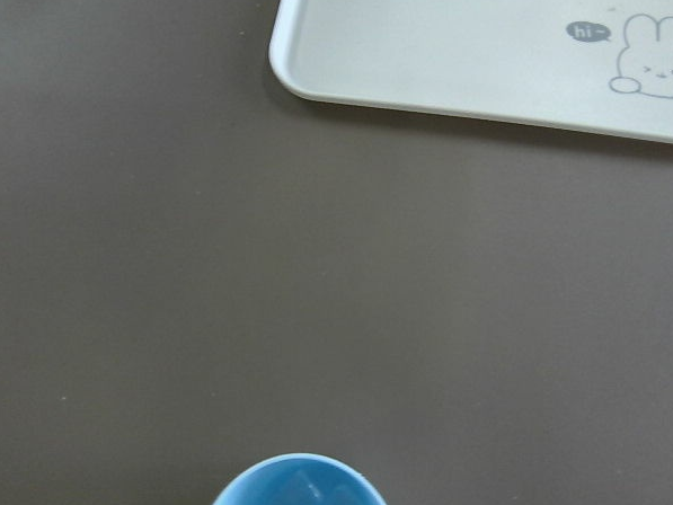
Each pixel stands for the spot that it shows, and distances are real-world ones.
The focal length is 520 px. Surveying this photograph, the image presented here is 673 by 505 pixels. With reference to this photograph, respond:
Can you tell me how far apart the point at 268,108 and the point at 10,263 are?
7.24 inches

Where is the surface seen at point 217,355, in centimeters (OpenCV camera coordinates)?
(-6.7, 5.8, 29.3)

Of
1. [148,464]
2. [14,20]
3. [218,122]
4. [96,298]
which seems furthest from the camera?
[14,20]

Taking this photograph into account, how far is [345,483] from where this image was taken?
22.0 centimetres

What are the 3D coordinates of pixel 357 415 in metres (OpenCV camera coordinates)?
(0.012, 0.088, 0.281)

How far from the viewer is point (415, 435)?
277mm

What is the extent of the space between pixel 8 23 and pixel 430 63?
297mm

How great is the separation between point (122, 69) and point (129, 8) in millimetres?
50

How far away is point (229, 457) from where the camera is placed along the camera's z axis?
277mm

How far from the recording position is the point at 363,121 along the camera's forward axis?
0.33m

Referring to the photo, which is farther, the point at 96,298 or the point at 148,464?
the point at 96,298

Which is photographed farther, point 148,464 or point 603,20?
point 603,20

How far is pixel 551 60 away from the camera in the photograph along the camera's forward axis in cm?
33.7

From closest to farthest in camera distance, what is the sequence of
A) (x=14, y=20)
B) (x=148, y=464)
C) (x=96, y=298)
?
1. (x=148, y=464)
2. (x=96, y=298)
3. (x=14, y=20)

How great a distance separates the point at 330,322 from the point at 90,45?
0.834 ft

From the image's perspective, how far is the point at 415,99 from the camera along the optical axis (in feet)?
1.09

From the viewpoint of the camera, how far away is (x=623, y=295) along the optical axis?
29.3 centimetres

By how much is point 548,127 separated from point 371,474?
23.1 centimetres

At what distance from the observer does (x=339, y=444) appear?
0.909ft

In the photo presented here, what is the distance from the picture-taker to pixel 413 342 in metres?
0.29

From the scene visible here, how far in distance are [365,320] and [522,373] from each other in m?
0.09

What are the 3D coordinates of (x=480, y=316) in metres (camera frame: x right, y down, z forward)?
(0.081, 0.036, 0.293)
